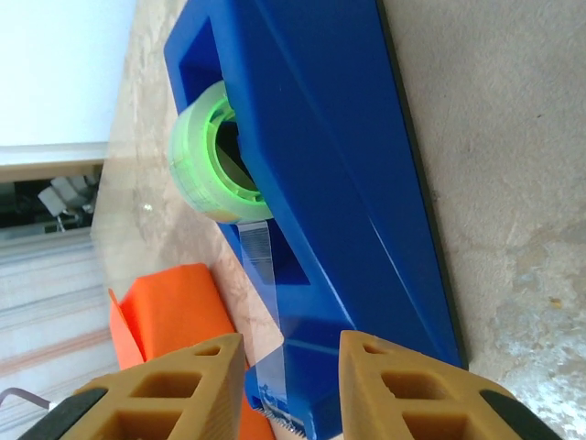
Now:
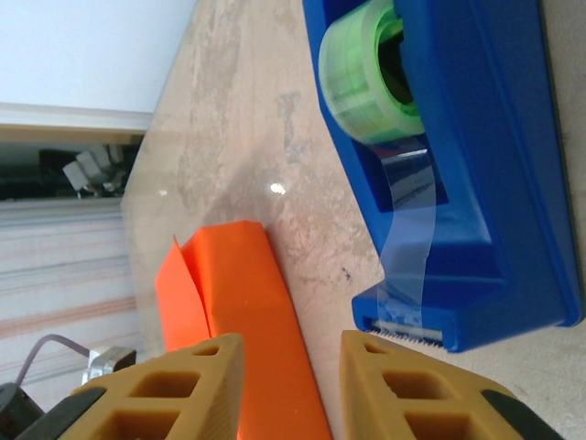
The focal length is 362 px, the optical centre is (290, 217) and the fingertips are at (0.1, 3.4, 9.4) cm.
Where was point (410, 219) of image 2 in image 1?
[289, 294]
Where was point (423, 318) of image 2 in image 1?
[289, 406]
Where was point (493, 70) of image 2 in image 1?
[337, 150]
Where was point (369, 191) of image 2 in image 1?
[250, 263]
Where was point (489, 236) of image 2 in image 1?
[350, 319]
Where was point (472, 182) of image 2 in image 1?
[323, 268]
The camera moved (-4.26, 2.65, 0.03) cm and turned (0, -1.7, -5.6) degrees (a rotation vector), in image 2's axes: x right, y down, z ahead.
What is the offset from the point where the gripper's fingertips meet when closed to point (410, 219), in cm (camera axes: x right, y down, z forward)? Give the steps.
Match in image 1: (289, 294)
Lens distortion: small
With the camera's turn undone = (289, 294) rotated by (0, 1.7, 5.6) degrees = (292, 294)
Shift in x = 292 - 410 = -118 px
Pixels from centre = 292 - 290 = 2 px
Depth = (focal length * move right - pixels from centre * move ahead) / shift = (362 * (-4.26) - 2 * 0.03) / (-118) = (-1542.12 - 0.06) / (-118) = -1542.18 / (-118) = 13.1 cm
Right of the camera = (x - centre x) * depth / focal length = (410 - 290) * 13.1 / 362 = 4.3 cm
Down from the camera = (y - centre y) * depth / focal length = (219 - 217) * 13.1 / 362 = 0.1 cm
From the fingertips = (right, down, depth) - fingertips = (4.3, 0.1, 13.1) - (0.1, 3.4, 9.4) = (4.2, -3.3, 3.7) cm
Between the fingers? no
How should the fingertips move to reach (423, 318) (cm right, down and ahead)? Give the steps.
Match in image 1: (289, 406)
Lens distortion: small
With the camera's turn undone = (289, 406) rotated by (0, 1.7, 5.6) degrees = (281, 405)
Shift in x = 281 - 423 = -142 px
Pixels from centre = 281 - 290 = -9 px
Depth = (focal length * move right - pixels from centre * move ahead) / shift = (362 * (-4.26) - (-9) * 0.03) / (-142) = (-1542.12 - (-0.27)) / (-142) = -1541.85 / (-142) = 10.9 cm
Right of the camera = (x - centre x) * depth / focal length = (423 - 290) * 10.9 / 362 = 4.0 cm
Down from the camera = (y - centre y) * depth / focal length = (318 - 217) * 10.9 / 362 = 3.0 cm
From the fingertips = (right, down, depth) - fingertips = (4.0, 3.0, 10.9) - (0.1, 3.4, 9.4) = (3.9, -0.4, 1.5) cm
Between the fingers? maybe
